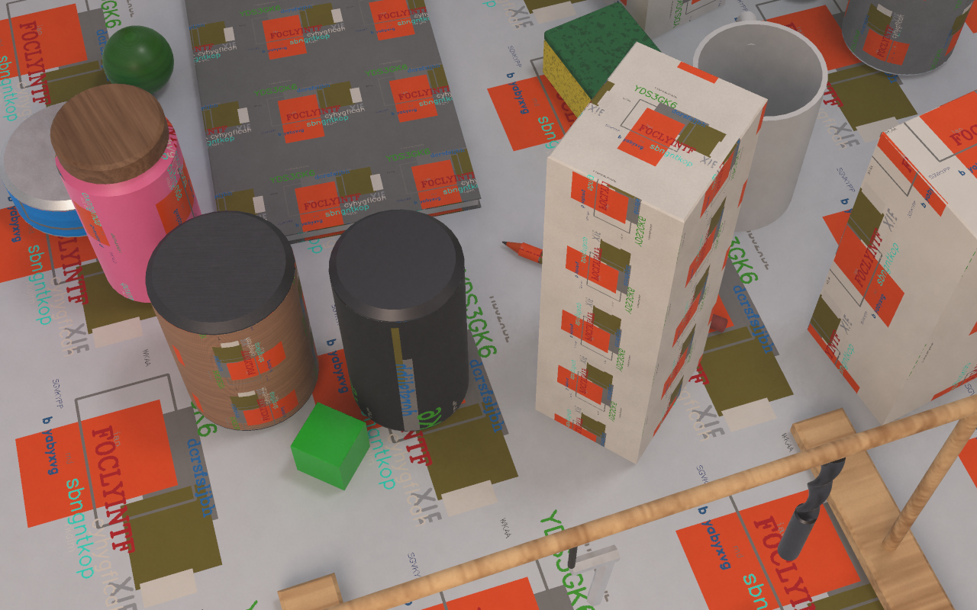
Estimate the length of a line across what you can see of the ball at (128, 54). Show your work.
Physical size ≈ 4.3 cm
Edge pixels: (104, 48), (173, 66)
Size in the image = √((173 - 104)² + (66 - 48)²) = 71 px
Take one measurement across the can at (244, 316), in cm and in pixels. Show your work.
Physical size ≈ 7.2 cm
Edge pixels: (169, 348), (302, 293)
Size in the image = √((302 - 169)² + (348 - 293)²) = 144 px
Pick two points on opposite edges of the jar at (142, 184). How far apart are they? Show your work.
Physical size ≈ 6.2 cm
Edge pixels: (78, 214), (186, 165)
Size in the image = √((186 - 78)² + (214 - 165)²) = 119 px
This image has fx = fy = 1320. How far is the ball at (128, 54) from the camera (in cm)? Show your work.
Depth = focal length · physical size / size in the image = 1320 · 4.3 / 71 = 79.9 cm
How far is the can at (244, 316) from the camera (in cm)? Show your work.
Depth = focal length · physical size / size in the image = 1320 · 7.2 / 144 = 66.0 cm
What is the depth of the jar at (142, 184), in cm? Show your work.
Depth = focal length · physical size / size in the image = 1320 · 6.2 / 119 = 68.8 cm
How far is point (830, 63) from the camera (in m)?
0.867
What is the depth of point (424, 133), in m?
0.825
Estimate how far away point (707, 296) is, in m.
0.660
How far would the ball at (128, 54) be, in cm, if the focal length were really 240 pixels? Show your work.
Depth = focal length · physical size / size in the image = 240 · 4.3 / 71 = 14.5 cm
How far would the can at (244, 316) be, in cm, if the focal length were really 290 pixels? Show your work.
Depth = focal length · physical size / size in the image = 290 · 7.2 / 144 = 14.5 cm
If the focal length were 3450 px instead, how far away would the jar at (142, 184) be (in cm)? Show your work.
Depth = focal length · physical size / size in the image = 3450 · 6.2 / 119 = 179.7 cm
